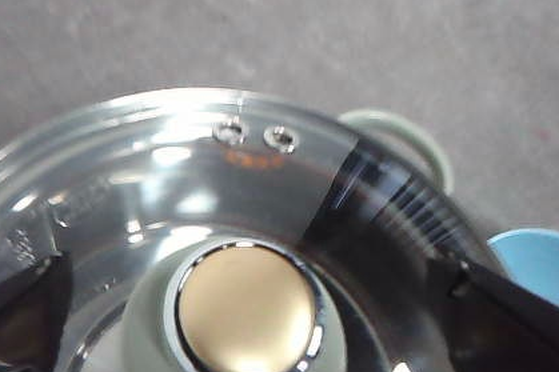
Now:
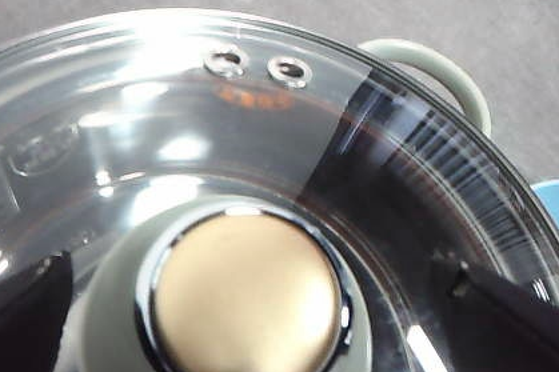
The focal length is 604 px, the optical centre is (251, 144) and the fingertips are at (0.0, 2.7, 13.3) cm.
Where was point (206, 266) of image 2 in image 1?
[217, 282]
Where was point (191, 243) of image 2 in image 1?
[206, 265]
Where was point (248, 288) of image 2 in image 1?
[247, 300]
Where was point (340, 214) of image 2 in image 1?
[334, 261]
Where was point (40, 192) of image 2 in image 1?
[76, 239]
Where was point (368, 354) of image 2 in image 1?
[341, 358]
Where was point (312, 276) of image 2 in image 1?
[296, 293]
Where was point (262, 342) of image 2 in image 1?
[257, 339]
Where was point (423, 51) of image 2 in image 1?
[397, 120]
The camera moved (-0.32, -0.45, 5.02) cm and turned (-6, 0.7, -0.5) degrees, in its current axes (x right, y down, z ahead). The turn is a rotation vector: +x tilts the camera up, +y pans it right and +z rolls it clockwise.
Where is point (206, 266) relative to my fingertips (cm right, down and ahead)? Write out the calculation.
In image 1: (217, 282)
Lens distortion: small
With the camera's turn undone = (217, 282) rotated by (6, -0.7, 0.5) degrees = (209, 217)
Parallax in y = 217 − 266 = -49 px
Pixels from centre = 217 − 144 = 73 px
Depth = (focal length × move down − pixels from centre × move ahead) / parallax = (604 × (-0.45) − 73 × 5.02) / (-49) = (-271.8 − 366.46) / (-49) = -638.26 / (-49) = 13.0 cm
Right of the camera = (x − centre x) × depth / focal length = (206 − 251) × 13.0 / 604 = -1.0 cm
Down from the camera = (y − centre y) × depth / focal length = (266 − 144) × 13.0 / 604 = 2.6 cm
From the fingertips = (right, down, depth) − fingertips = (-1.0, 2.6, 13.0) − (0.0, 2.7, 13.3) = (-1.0, -0.1, -0.3) cm
Between the fingers? yes
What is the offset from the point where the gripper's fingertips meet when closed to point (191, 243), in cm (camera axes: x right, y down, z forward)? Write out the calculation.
In image 1: (206, 265)
Lens distortion: small
With the camera's turn undone = (206, 265) rotated by (6, -0.7, 0.5) degrees = (199, 200)
Parallax in y = 200 − 243 = -43 px
Pixels from centre = 200 − 144 = 56 px
Depth = (focal length × move down − pixels from centre × move ahead) / parallax = (604 × (-0.45) − 56 × 5.02) / (-43) = (-271.8 − 281.12) / (-43) = -552.92 / (-43) = 12.9 cm
Right of the camera = (x − centre x) × depth / focal length = (191 − 251) × 12.9 / 604 = -1.3 cm
Down from the camera = (y − centre y) × depth / focal length = (243 − 144) × 12.9 / 604 = 2.1 cm
From the fingertips = (right, down, depth) − fingertips = (-1.3, 2.1, 12.9) − (0.0, 2.7, 13.3) = (-1.3, -0.6, -0.4) cm
Between the fingers? yes
